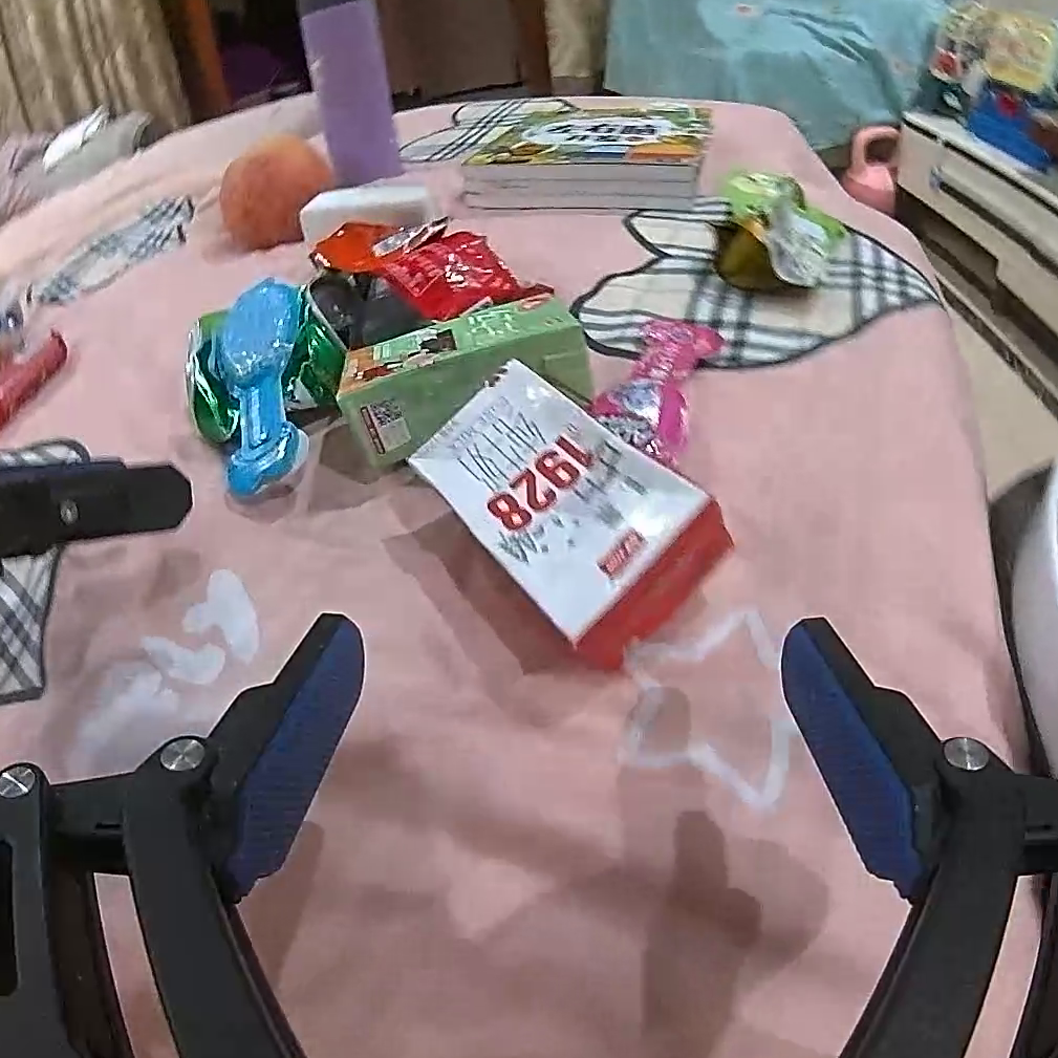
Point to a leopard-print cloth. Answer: no leopard-print cloth in this image
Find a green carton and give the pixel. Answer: (466,376)
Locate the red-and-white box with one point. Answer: (576,508)
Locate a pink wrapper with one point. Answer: (660,382)
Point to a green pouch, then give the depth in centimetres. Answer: (775,224), 29 cm
